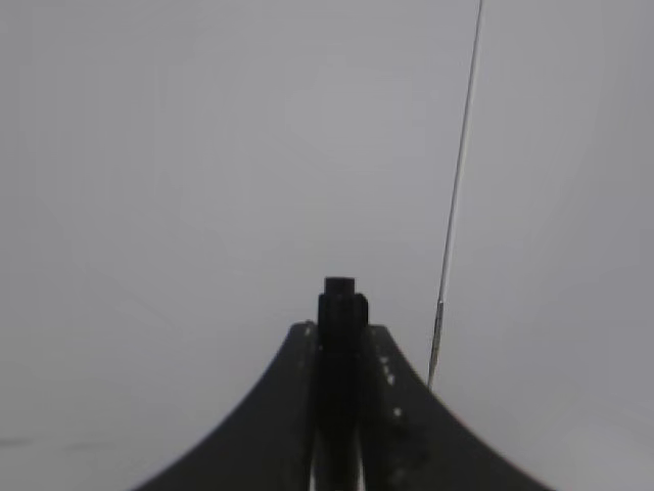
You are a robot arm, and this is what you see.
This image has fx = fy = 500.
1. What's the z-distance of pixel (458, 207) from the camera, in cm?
33.1
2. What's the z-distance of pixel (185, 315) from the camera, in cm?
25.9
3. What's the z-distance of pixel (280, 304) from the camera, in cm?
27.8
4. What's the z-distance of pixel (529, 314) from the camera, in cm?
37.8
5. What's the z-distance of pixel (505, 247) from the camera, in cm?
35.5
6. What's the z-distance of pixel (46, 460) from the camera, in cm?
23.3
